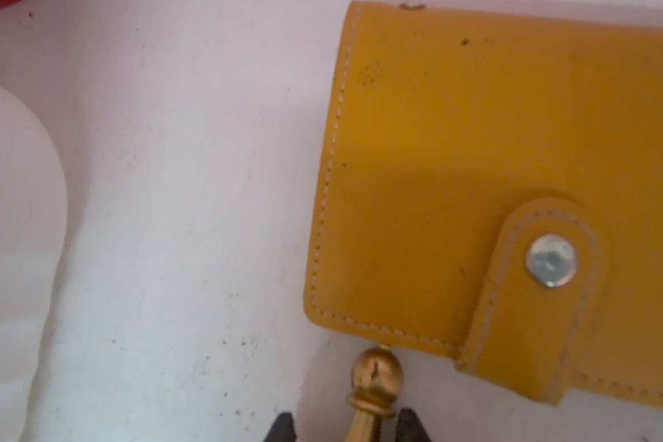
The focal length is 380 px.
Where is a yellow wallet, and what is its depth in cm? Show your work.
Pixel: (579, 186)
Opposite edges: (556, 402), (598, 24)
Apparent size = sqrt((598 - 556)**2 + (402 - 24)**2) = 380 px
Actual size ~ 7.7 cm
Distance from the camera = focal length * actual size / apparent size = 380 * 7.7 / 380 = 7.7 cm
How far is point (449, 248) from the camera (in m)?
0.09
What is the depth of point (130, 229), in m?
0.12
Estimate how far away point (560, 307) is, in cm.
7.8
